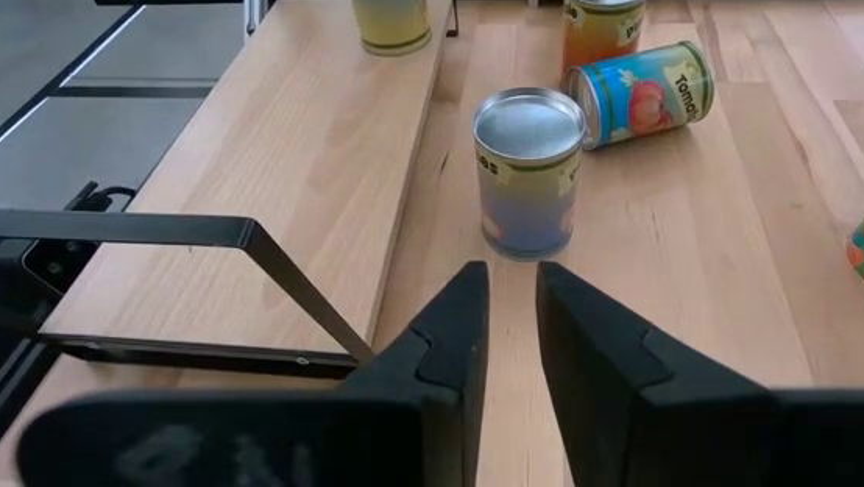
sideways alignment to the tomato can seen at (x=643, y=94) (inches; count right as positive):
4.7
the blue-labelled can seen at (x=527, y=119) lateral offset from jaws (inches; use signs: + is right):
1.0
remaining end effector advance to the blue-labelled can seen at (x=527, y=119) (inches):
8.4
